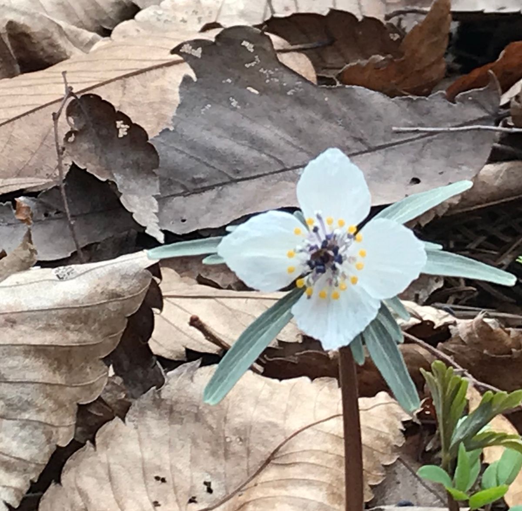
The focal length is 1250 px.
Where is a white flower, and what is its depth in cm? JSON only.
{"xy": [327, 252], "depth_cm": 12.2}
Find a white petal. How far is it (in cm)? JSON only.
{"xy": [336, 315], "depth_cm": 12.0}
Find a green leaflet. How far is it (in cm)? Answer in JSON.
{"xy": [250, 347], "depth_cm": 12.4}
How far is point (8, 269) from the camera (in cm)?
17.0
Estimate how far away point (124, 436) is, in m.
0.159
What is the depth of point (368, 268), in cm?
12.1
